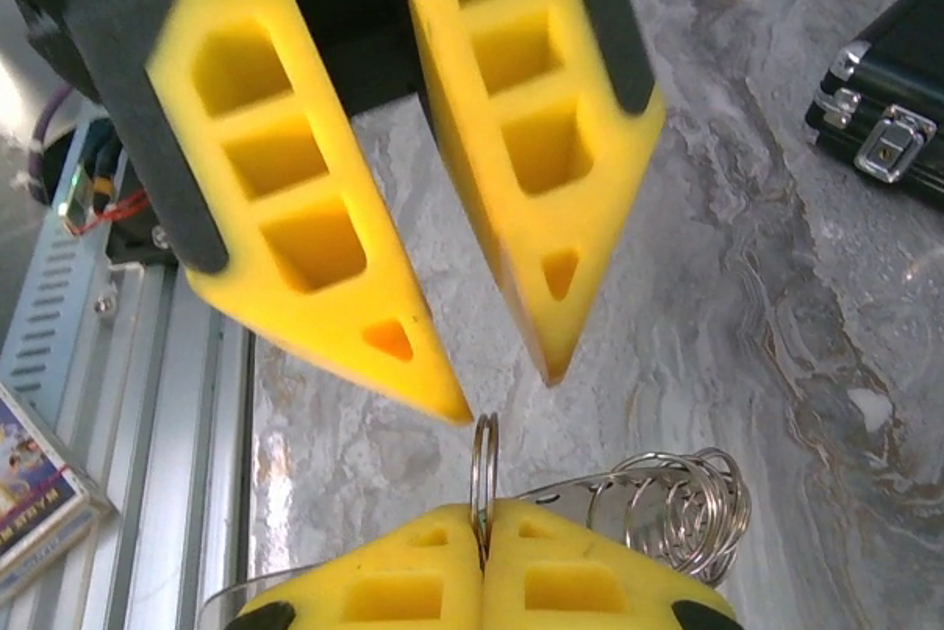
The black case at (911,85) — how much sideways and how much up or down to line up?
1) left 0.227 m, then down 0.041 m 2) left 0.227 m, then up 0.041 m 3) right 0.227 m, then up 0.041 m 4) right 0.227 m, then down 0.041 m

3)

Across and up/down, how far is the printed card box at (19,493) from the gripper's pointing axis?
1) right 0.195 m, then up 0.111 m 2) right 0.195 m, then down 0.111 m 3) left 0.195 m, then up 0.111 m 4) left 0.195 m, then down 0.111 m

4)

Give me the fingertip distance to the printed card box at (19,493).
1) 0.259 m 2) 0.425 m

1)

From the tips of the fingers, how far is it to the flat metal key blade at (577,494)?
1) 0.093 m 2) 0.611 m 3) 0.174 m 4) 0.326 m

3)

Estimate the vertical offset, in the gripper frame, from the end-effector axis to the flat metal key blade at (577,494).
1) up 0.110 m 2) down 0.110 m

2)

